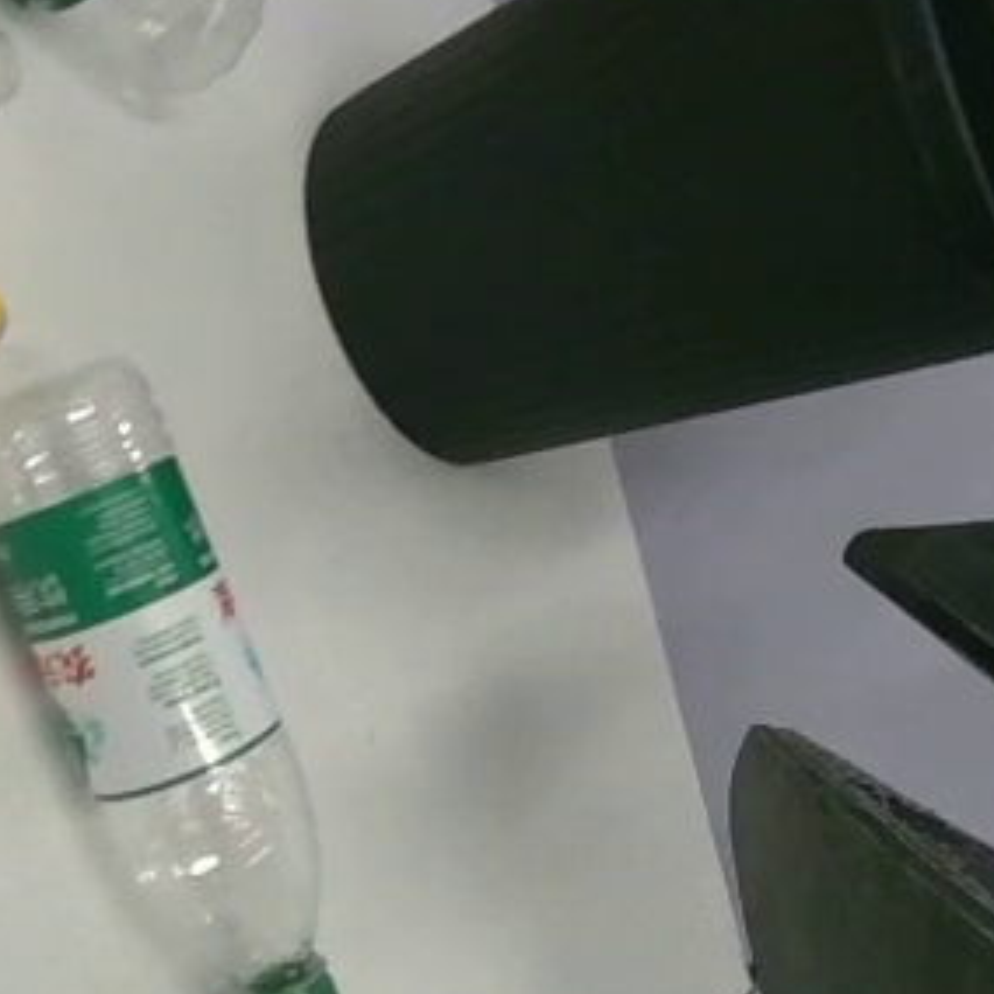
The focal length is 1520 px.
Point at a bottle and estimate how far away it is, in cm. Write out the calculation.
Location: (64, 474)
Edges: (79, 754), (260, 671)
Span in pixels = sqrt((260 - 79)^2 + (754 - 671)^2) = 199 px
True span: about 6.1 cm
Distance = focal length * true span / span in pixels = 1520 * 6.1 / 199 = 46.6 cm
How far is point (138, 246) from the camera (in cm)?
57.1
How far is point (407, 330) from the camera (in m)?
0.650
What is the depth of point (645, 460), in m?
0.916
